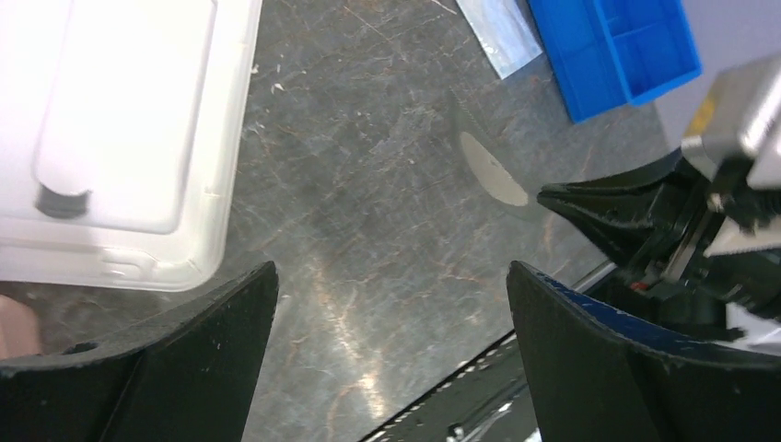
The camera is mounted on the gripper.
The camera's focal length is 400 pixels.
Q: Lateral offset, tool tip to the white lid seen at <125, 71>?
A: left: 0.209 m
